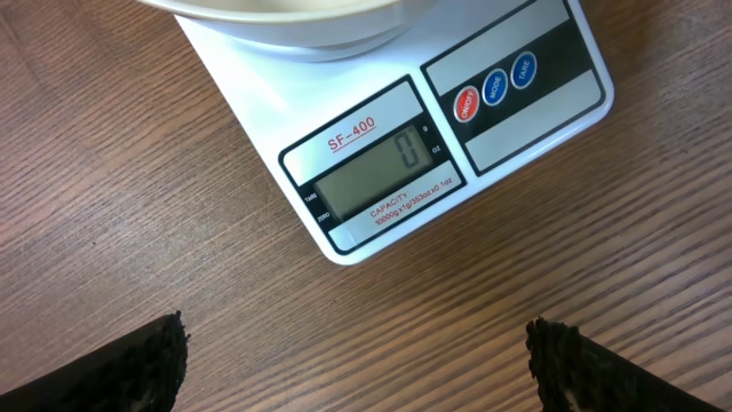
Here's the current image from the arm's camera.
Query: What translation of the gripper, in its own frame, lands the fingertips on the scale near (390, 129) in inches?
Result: 0.4 to the right, 1.2 up, 3.5 forward
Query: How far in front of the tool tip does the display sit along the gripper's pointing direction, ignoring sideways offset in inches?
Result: 3.4
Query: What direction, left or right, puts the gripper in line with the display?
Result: right
